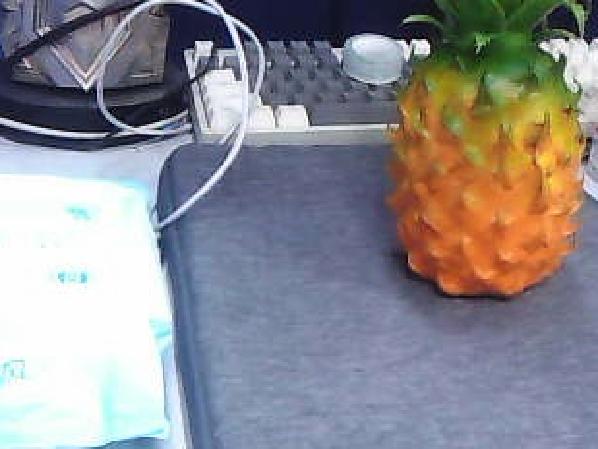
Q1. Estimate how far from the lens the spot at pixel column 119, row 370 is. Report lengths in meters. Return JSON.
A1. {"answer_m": 0.342}

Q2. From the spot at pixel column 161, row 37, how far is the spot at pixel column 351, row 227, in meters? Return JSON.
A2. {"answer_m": 0.243}

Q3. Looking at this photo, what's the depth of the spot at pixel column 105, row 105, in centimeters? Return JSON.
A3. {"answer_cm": 63.8}

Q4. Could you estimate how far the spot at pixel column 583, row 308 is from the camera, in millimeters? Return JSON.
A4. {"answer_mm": 442}

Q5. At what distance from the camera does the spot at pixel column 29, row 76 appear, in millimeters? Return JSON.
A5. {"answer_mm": 651}

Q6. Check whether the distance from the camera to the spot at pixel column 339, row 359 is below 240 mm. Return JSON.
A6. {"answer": false}

